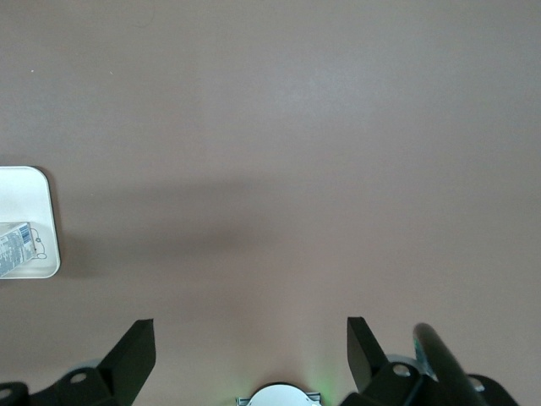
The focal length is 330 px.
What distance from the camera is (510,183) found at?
62.2 cm

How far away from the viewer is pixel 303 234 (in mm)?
641

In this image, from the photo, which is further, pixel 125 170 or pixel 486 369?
pixel 486 369

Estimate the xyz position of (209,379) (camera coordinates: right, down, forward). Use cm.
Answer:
(-14.0, 38.7, 71.8)

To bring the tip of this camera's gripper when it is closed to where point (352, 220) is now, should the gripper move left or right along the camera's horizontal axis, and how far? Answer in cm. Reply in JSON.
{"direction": "right", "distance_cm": 16.7}

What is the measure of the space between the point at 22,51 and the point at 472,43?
2.548ft

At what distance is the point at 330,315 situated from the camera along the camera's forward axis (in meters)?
0.684

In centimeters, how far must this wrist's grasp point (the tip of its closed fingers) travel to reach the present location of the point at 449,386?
9.2

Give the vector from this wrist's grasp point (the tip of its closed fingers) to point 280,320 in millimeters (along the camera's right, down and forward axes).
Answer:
(27, 185, 522)

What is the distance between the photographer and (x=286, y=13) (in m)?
0.549

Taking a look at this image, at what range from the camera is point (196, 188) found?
2.023 ft

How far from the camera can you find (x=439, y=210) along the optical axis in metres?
0.633

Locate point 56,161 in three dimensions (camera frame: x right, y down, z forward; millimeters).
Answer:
(-401, -79, 601)

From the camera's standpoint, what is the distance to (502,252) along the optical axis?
655 mm

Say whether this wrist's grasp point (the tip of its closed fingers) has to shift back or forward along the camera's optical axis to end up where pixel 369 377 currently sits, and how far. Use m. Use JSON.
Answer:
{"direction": "back", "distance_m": 0.048}

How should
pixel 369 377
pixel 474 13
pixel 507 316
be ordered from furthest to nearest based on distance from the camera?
1. pixel 507 316
2. pixel 474 13
3. pixel 369 377

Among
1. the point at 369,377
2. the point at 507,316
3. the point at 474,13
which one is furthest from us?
the point at 507,316

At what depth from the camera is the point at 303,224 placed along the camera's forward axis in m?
0.636

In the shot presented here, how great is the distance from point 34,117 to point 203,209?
0.342 meters

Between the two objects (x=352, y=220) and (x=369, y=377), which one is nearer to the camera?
(x=369, y=377)

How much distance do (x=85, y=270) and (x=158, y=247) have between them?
0.159 meters

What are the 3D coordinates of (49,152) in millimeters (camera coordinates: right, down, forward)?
(-411, -95, 597)

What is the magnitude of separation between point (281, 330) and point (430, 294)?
0.319m

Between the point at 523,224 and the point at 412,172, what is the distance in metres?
0.254

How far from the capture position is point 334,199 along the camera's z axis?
0.625 meters

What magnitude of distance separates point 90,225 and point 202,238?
21.7cm
